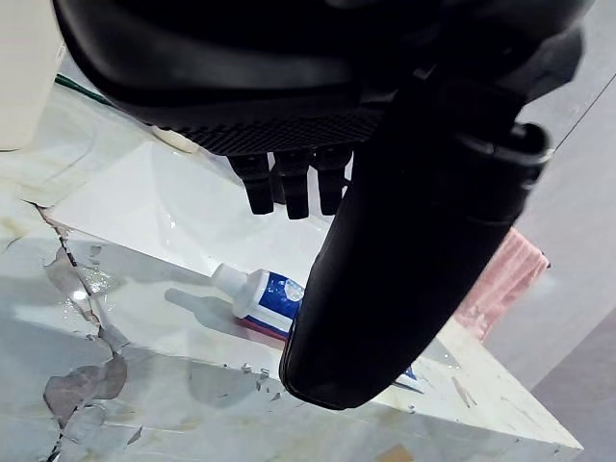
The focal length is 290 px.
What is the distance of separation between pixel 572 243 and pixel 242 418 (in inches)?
42.60

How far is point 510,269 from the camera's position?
78.1 cm

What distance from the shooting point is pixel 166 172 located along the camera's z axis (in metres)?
0.42

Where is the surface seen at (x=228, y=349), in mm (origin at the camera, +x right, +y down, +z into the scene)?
(-48, 56, 152)

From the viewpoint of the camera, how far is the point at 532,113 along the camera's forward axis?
74.7cm

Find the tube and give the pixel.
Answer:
[262,295]

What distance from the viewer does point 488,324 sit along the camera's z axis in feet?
2.73

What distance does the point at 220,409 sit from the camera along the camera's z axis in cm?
15.8

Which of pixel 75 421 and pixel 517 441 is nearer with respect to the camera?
pixel 75 421

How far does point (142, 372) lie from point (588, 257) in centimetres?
122.6

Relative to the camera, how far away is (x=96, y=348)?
4.91 inches

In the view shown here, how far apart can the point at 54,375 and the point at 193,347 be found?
57 mm

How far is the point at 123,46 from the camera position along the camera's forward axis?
0.04 meters

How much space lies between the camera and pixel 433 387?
27.2 cm

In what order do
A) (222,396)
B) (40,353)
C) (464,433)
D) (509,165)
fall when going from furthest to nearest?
1. (464,433)
2. (222,396)
3. (40,353)
4. (509,165)

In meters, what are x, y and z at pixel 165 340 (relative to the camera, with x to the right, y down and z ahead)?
(-0.072, 0.045, 0.135)

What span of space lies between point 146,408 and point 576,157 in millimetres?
1006
